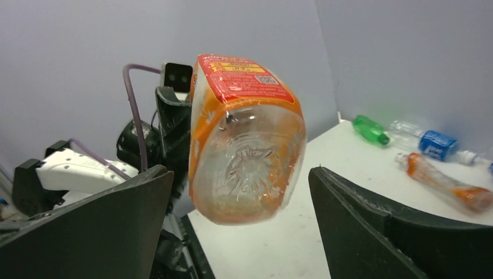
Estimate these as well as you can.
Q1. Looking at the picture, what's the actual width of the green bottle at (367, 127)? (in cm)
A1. 6.3 cm

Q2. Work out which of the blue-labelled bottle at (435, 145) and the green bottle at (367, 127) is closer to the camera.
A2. the blue-labelled bottle

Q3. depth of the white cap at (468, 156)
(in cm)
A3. 61.0 cm

